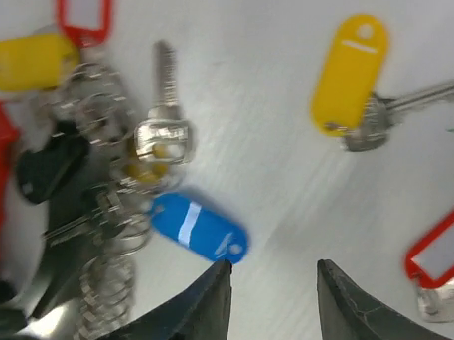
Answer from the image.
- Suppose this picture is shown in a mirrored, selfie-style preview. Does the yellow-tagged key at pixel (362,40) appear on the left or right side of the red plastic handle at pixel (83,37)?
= left
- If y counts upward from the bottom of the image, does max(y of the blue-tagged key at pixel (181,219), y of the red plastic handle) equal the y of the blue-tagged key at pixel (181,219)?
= no
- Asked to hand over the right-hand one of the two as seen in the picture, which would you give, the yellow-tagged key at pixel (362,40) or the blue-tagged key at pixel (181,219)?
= the yellow-tagged key
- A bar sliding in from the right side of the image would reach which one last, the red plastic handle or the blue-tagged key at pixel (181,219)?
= the red plastic handle
